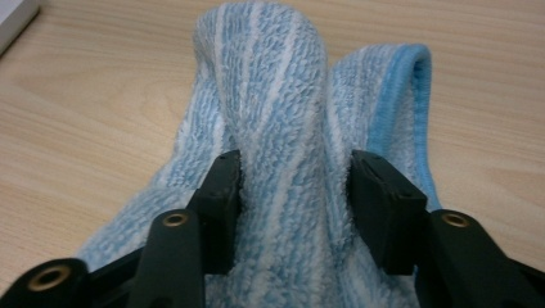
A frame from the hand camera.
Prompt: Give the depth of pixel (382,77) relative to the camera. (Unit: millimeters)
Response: Estimated at 96 mm.

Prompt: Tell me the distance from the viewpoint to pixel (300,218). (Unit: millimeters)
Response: That's 78 mm.

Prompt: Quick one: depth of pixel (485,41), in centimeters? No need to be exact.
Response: The camera is 16 cm from pixel (485,41).

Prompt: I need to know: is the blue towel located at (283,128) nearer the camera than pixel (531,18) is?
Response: yes

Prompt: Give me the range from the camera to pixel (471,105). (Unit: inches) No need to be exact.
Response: I'd estimate 5 in.

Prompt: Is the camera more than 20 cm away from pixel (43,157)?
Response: no

